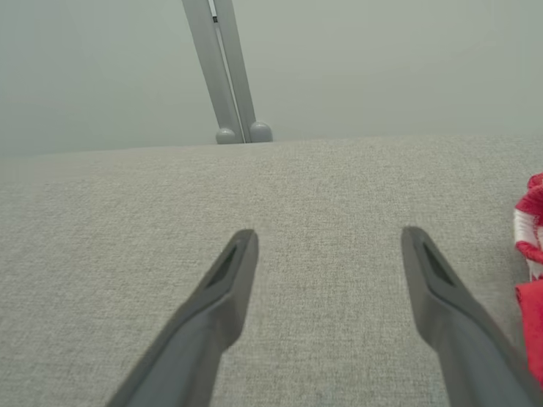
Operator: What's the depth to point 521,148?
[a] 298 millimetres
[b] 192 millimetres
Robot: a
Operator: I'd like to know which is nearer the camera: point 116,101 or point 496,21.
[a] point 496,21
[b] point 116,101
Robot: a
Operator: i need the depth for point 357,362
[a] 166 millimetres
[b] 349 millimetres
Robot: a
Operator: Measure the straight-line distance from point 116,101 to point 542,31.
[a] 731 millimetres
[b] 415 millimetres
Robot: a
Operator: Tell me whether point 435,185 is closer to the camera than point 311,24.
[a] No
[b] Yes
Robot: b
